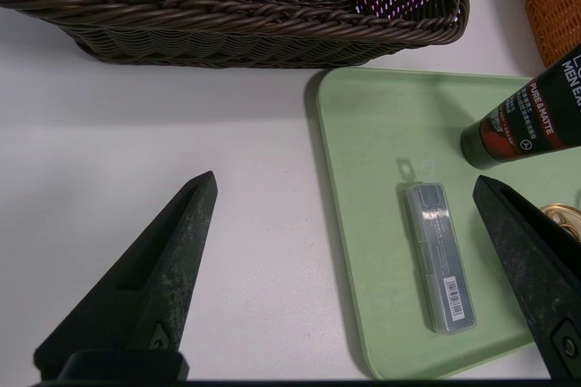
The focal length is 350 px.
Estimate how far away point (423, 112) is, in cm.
34.1
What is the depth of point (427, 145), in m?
0.333
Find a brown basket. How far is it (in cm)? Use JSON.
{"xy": [290, 34], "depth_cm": 19.9}
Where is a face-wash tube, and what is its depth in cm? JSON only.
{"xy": [567, 112], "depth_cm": 26.2}
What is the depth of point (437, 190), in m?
0.305
